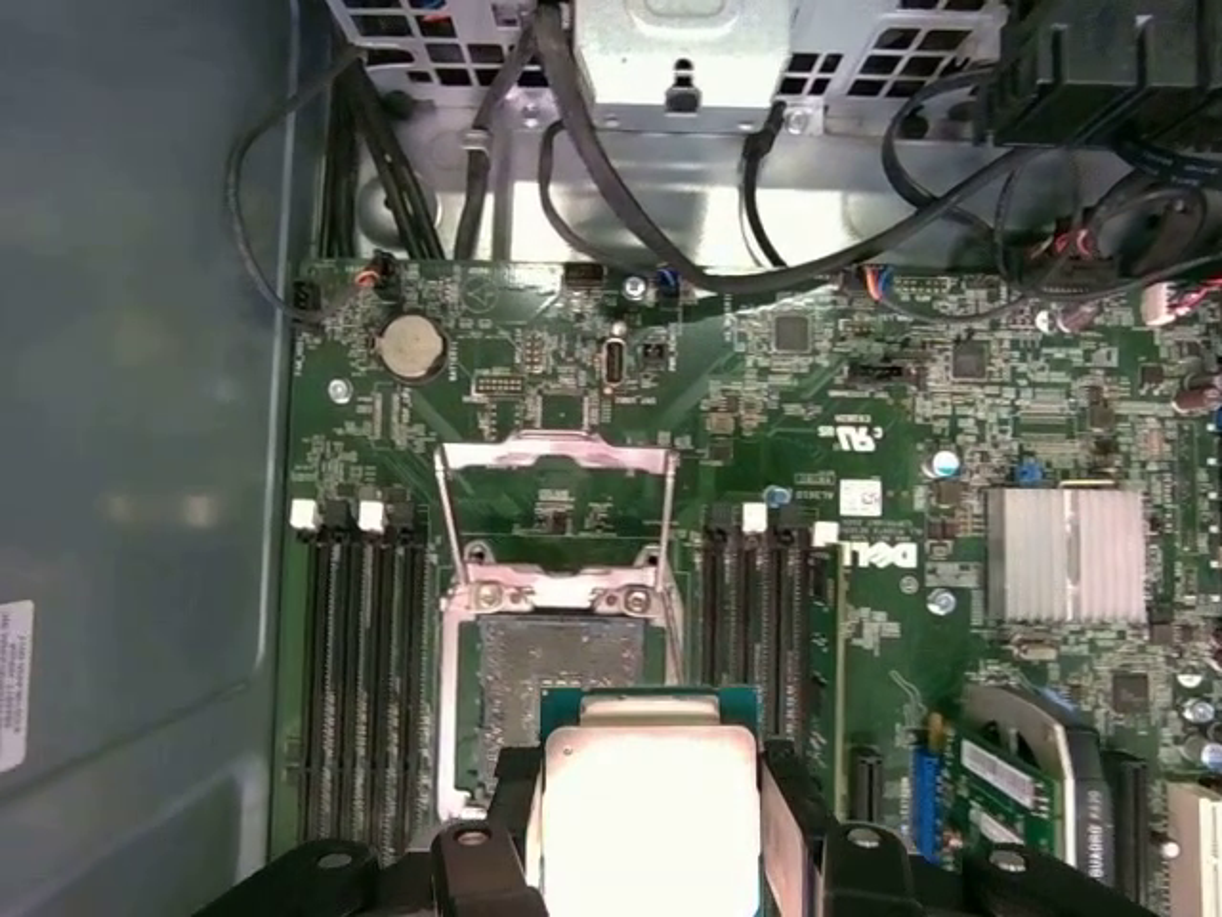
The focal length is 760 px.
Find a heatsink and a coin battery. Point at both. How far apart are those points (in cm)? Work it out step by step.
Heatsink: pixel (1066, 556), depth ≈ 23.0 cm
Coin battery: pixel (409, 344), depth ≈ 24.0 cm
Offset across the image ≈ 21.4 cm
Depth offset = 24.0 - 23.0 = 1.0 cm
Total distance = √(offset across the image² + depth offset²) = √(21.4² + 1.0²) = 21.4 cm
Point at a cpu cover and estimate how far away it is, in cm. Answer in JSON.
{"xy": [554, 451], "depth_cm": 24.2}
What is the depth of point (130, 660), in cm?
16.9
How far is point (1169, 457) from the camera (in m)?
0.244
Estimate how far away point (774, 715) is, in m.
0.235
